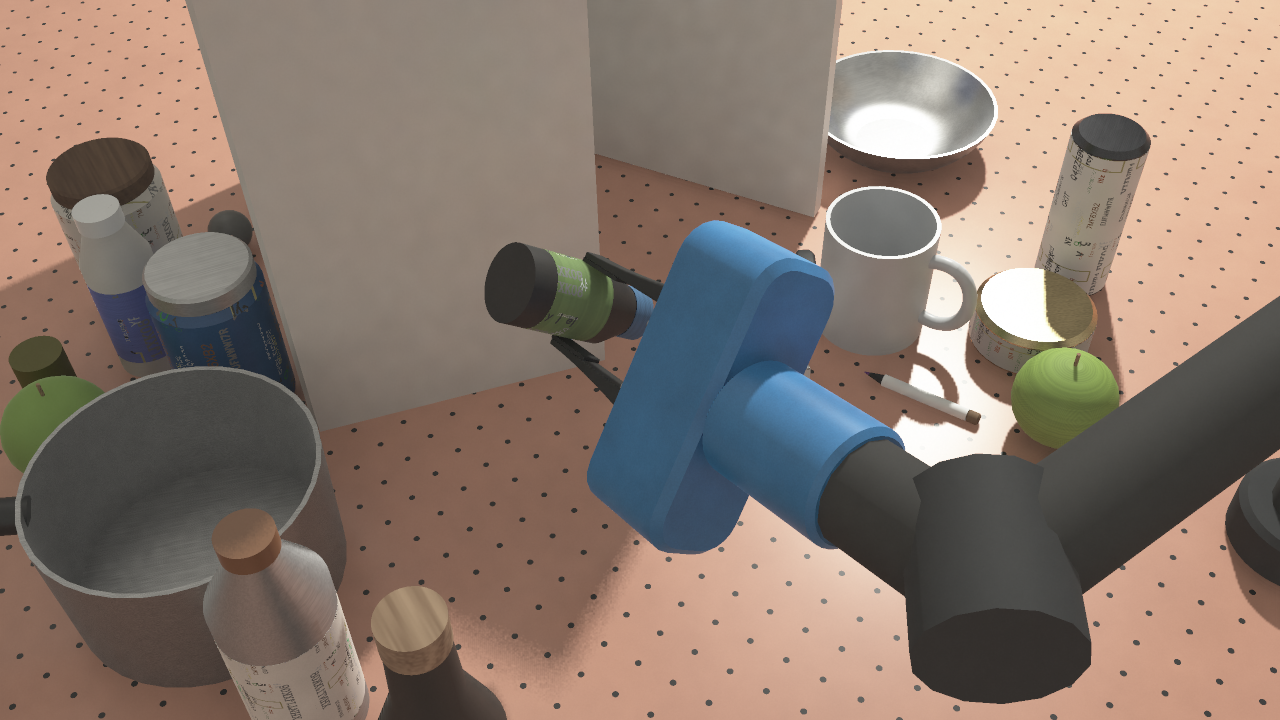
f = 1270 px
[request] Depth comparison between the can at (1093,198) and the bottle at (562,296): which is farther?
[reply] Ranking the can at (1093,198) and the bottle at (562,296) by depth, the farther comes out as the can.
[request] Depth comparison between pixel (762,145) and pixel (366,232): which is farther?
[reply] Ranking pixel (762,145) and pixel (366,232) by depth, the farther comes out as pixel (762,145).
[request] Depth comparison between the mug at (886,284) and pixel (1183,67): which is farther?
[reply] Ranking the mug at (886,284) and pixel (1183,67) by depth, the farther comes out as pixel (1183,67).
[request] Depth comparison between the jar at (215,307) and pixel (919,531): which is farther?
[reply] Ranking the jar at (215,307) and pixel (919,531) by depth, the farther comes out as the jar at (215,307).
